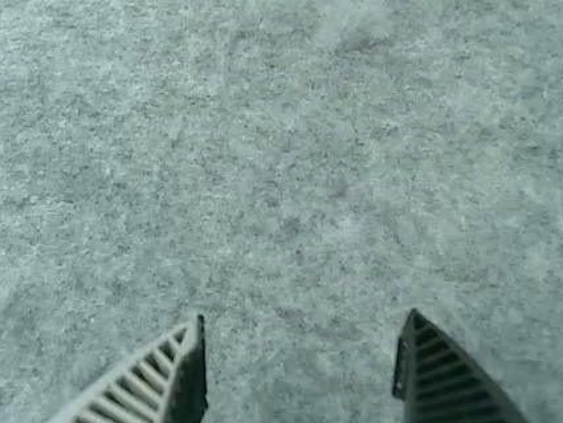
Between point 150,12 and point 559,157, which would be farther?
point 150,12

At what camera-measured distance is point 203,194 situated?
199 millimetres

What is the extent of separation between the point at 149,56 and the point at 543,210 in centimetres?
15.2

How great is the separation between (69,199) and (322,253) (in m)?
0.086

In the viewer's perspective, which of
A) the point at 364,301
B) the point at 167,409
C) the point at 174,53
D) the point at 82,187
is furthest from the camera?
the point at 174,53

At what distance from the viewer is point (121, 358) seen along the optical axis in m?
0.170

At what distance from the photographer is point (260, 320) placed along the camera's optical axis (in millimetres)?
177

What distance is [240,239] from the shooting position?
190 millimetres

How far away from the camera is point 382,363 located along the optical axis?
0.170m

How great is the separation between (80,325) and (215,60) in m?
0.112

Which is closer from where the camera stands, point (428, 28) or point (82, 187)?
point (82, 187)

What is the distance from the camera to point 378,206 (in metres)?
0.196

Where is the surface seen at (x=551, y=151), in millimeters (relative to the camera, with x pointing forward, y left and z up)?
(207, -92, 20)

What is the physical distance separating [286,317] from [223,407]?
0.032 meters

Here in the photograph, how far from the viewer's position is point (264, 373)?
0.553 feet

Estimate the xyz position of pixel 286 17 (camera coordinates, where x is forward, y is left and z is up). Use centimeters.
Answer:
(24.2, -0.2, 7.7)

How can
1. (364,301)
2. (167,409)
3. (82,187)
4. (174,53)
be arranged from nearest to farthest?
(167,409) → (364,301) → (82,187) → (174,53)

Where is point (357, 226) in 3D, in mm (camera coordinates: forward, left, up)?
(193, -24, -5)

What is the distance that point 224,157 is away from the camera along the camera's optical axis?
0.207m

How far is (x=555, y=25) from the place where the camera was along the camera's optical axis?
0.781ft

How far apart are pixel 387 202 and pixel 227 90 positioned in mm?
73

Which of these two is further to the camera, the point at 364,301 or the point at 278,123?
the point at 278,123

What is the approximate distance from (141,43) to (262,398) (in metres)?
0.146
